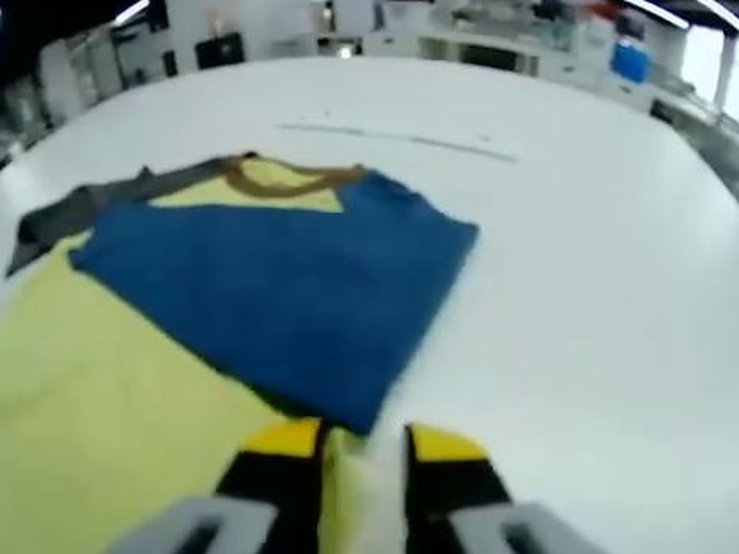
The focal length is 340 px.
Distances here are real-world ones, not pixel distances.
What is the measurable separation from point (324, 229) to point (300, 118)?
0.882ft

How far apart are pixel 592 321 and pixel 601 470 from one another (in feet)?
0.281

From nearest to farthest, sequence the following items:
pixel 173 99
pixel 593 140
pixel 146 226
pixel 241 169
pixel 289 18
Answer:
pixel 146 226 < pixel 241 169 < pixel 593 140 < pixel 173 99 < pixel 289 18

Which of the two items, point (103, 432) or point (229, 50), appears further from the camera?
point (229, 50)

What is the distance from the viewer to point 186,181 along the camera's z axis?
0.932 feet

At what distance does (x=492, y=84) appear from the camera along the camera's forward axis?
0.562 meters

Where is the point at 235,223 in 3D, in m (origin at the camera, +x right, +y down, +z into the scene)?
(-0.096, -0.038, 0.224)

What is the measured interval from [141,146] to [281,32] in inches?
99.43

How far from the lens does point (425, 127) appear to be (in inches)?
14.04

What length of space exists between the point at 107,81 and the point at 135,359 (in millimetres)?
6224

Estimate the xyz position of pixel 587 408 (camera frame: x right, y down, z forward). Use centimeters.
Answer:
(10.2, 6.2, 12.3)

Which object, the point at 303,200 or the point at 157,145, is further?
the point at 157,145

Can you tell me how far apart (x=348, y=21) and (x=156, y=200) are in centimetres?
230.6

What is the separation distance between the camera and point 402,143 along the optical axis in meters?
0.325

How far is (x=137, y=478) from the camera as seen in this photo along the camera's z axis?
0.101 meters

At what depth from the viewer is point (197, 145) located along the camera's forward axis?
364 mm

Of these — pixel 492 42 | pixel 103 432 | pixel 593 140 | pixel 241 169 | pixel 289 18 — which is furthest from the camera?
pixel 289 18

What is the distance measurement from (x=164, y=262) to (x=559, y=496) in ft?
0.842

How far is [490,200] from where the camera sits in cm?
24.4

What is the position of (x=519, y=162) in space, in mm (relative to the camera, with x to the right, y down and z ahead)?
(151, -113, 295)

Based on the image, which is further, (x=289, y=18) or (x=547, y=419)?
(x=289, y=18)

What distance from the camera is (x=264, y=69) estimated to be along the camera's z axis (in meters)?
0.801

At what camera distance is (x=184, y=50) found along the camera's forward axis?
2113mm
